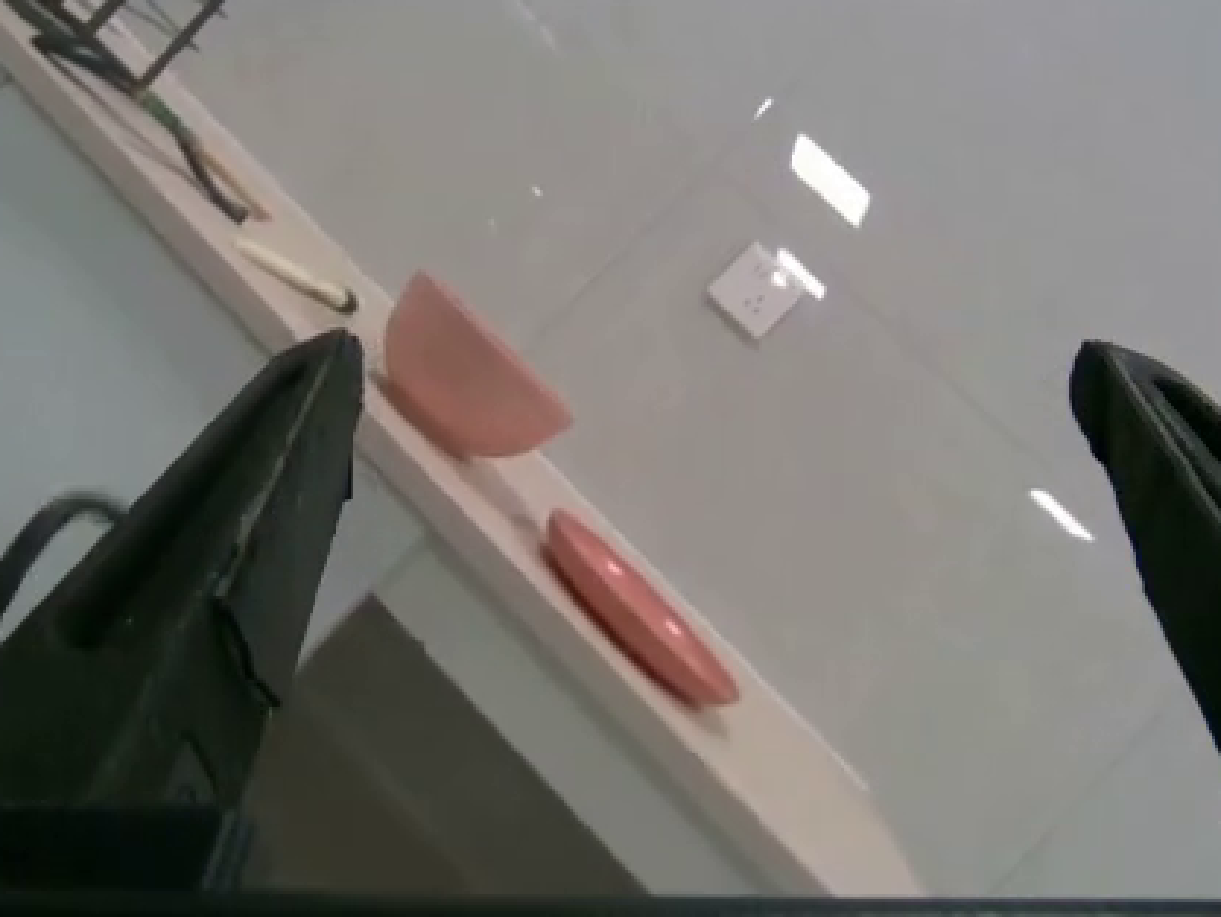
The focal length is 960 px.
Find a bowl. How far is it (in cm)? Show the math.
Location: (465, 389)
Endpoints: (391, 317), (525, 451)
Apparent span = √((525 − 391)² + (451 − 317)²) = 190 px
Real span ≈ 11.9 cm
Depth = focal length × real span / apparent span = 960 × 11.9 / 190 = 60.1 cm
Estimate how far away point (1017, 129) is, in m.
1.087
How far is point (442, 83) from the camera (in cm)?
117.6
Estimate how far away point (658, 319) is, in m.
1.104
